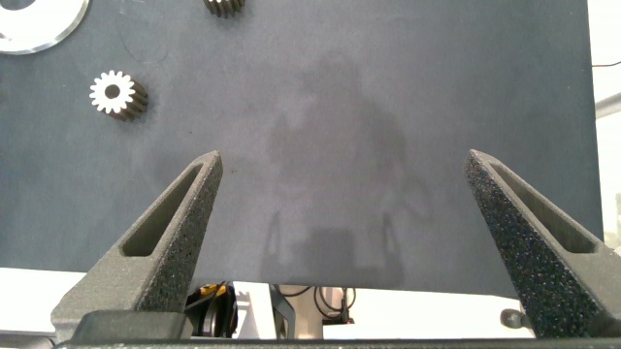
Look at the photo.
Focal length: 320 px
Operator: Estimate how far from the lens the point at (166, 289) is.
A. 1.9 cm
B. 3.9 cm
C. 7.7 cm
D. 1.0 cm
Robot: C. 7.7 cm
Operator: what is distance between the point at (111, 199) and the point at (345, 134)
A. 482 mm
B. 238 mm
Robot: B. 238 mm
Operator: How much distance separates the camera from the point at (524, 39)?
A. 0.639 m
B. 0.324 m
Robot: B. 0.324 m
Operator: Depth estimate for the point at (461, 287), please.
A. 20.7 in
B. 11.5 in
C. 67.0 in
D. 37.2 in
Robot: B. 11.5 in
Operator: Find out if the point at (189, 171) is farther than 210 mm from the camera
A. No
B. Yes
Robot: A. No
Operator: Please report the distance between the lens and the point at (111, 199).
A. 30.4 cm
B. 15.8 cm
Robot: A. 30.4 cm
